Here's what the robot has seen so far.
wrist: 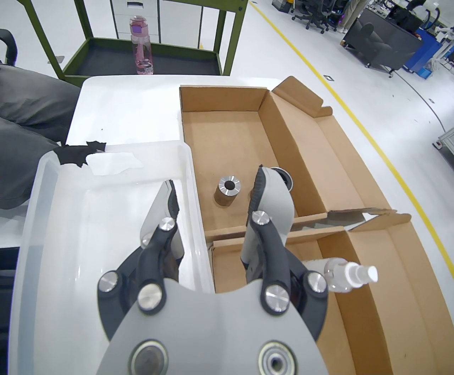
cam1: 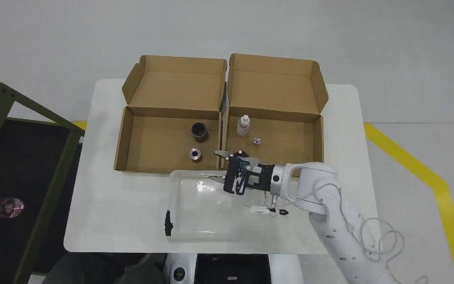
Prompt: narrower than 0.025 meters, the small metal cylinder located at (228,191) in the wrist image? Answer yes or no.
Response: no

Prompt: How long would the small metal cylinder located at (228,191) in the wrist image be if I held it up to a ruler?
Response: 0.060 meters

